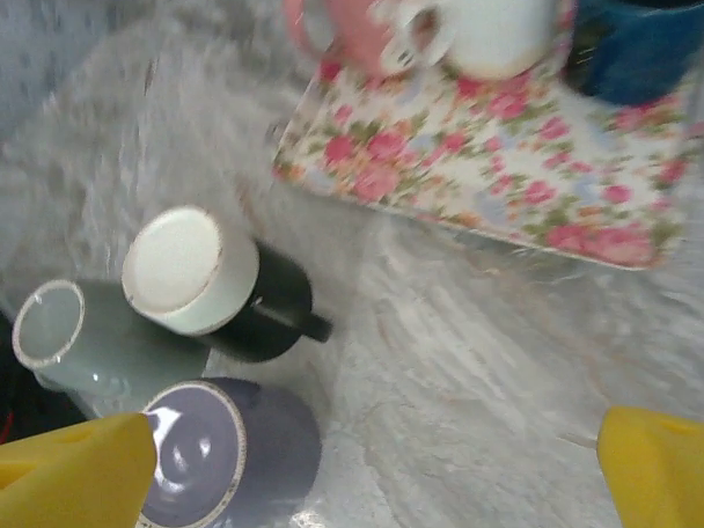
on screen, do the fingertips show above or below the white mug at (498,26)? In the frame, the fingertips are below the white mug at (498,26).
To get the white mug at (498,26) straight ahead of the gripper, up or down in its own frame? Move up.
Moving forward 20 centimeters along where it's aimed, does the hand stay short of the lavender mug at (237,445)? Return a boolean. false
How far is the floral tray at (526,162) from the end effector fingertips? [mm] It's 277 millimeters.
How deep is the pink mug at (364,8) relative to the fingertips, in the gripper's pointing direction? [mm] I'd say 294 millimeters.
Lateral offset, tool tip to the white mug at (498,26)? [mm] That's 84 millimeters right.
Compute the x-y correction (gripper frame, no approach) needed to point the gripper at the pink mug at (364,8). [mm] The gripper should go 6 millimeters left and 98 millimeters up.
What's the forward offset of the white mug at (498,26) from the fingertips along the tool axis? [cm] Close to 26.7 centimeters.
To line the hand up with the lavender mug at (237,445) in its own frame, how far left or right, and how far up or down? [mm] Go 67 millimeters left and 105 millimeters down.
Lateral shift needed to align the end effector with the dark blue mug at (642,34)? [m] Something like 0.154 meters right.
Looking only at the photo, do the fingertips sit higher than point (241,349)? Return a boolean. False.
